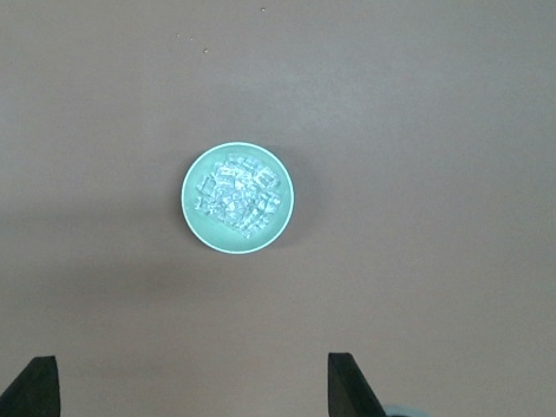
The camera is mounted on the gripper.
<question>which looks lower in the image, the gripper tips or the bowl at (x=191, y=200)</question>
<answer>the gripper tips</answer>
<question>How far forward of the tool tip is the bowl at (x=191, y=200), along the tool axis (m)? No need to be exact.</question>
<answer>0.41</answer>
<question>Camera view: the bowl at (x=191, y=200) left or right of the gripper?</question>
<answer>left</answer>
